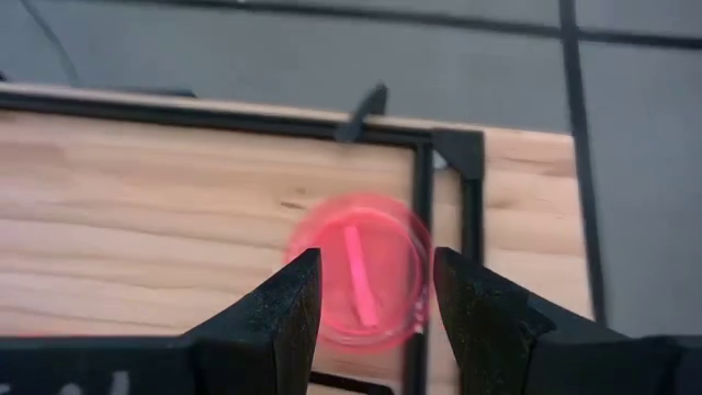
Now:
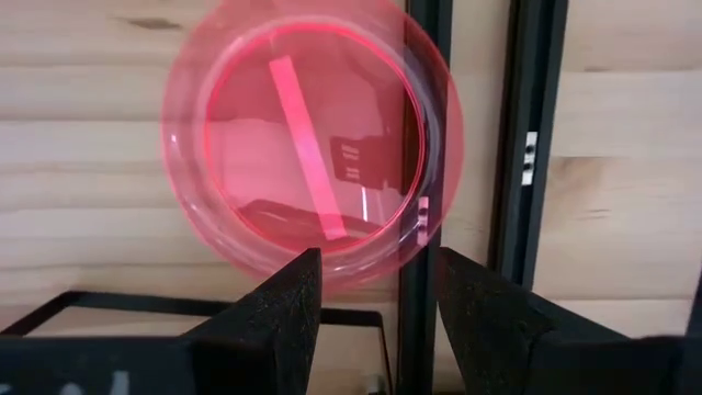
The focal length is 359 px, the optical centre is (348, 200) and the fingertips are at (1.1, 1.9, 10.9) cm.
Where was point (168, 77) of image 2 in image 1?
[293, 230]
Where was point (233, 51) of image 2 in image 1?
[328, 221]
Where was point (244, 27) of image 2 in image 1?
[335, 211]
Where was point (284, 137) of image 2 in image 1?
[345, 265]
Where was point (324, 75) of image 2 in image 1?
[371, 237]
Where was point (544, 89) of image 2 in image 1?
[479, 253]
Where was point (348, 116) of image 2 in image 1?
[381, 258]
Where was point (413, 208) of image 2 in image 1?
[412, 308]
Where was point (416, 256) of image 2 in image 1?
[413, 336]
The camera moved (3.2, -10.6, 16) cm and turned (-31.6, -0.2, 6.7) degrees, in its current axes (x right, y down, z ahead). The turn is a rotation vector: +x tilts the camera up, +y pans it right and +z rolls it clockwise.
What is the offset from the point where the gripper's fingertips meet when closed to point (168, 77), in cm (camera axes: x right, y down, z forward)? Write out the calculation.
Match in image 1: (293, 230)
Lens distortion: small
Without the rotation = (293, 230) rotated by (31.6, 0.2, -6.7) degrees = (280, 26)
Shift in x = 280 − 168 = 112 px
Pixels from centre = 280 − 348 = -68 px
Depth = (focal length × move right − pixels from centre × move ahead) ÷ shift = (359 × 3.2 − (-68) × 16) ÷ 112 = (1148.8 − (-1088)) ÷ 112 = 2236.8 ÷ 112 = 20.0 cm
Right of the camera = (x − centre x) × depth ÷ focal length = (168 − 348) × 20.0 ÷ 359 = -10.0 cm
Down from the camera = (y − centre y) × depth ÷ focal length = (77 − 200) × 20.0 ÷ 359 = -6.9 cm
Offset = (right, down, depth) − fingertips = (-10.0, -6.9, 20.0) − (1.1, 1.9, 10.9) = (-11.1, -8.8, 9.1) cm
Between the fingers? no
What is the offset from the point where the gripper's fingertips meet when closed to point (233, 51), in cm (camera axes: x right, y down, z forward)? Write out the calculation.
Match in image 1: (328, 221)
Lens distortion: small
Without the rotation = (328, 221) rotated by (31.6, 0.2, -6.7) degrees = (317, 10)
Shift in x = 317 − 233 = 84 px
Pixels from centre = 317 − 348 = -31 px
Depth = (focal length × move right − pixels from centre × move ahead) ÷ shift = (359 × 3.2 − (-31) × 16) ÷ 84 = (1148.8 − (-496)) ÷ 84 = 1644.8 ÷ 84 = 19.6 cm
Right of the camera = (x − centre x) × depth ÷ focal length = (233 − 348) × 19.6 ÷ 359 = -6.3 cm
Down from the camera = (y − centre y) × depth ÷ focal length = (51 − 200) × 19.6 ÷ 359 = -8.1 cm
Offset = (right, down, depth) − fingertips = (-6.3, -8.1, 19.6) − (1.1, 1.9, 10.9) = (-7.4, -10.0, 8.7) cm
Between the fingers? no
